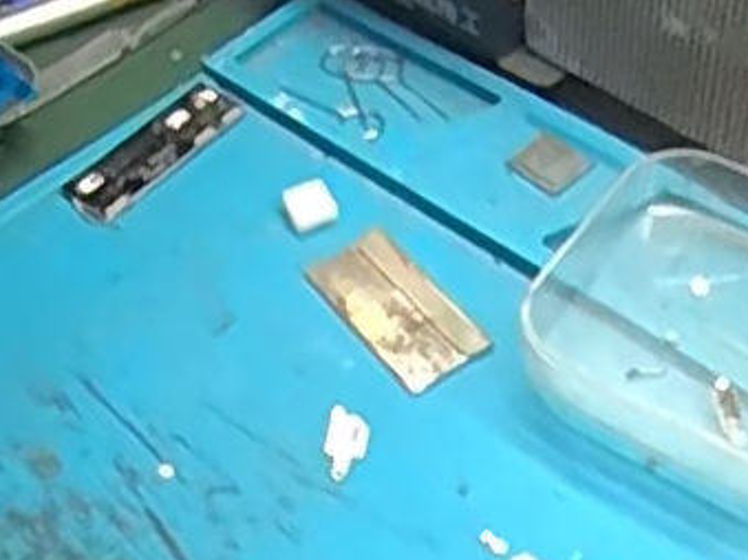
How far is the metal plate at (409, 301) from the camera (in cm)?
27.6
